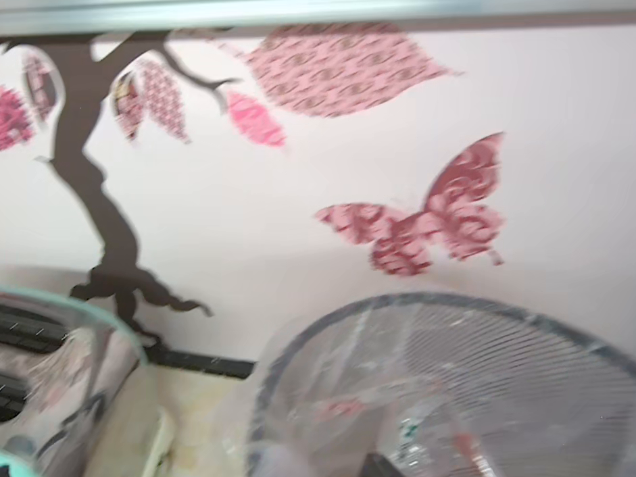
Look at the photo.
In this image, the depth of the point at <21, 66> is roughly 39.4 centimeters.
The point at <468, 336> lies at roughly 34.0 centimeters from the camera.
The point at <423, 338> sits 33.5 centimeters from the camera.
